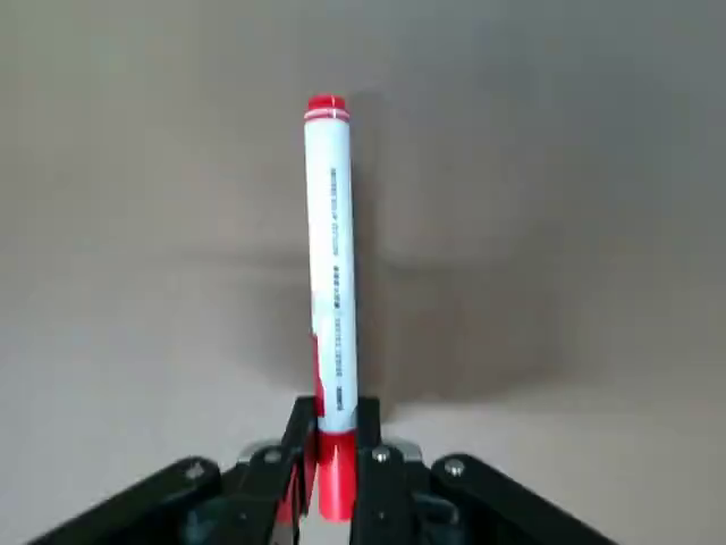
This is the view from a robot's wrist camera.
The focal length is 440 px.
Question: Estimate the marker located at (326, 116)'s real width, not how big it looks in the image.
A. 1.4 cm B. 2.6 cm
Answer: A. 1.4 cm

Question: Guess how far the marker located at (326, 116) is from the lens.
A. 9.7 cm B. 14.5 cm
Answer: B. 14.5 cm

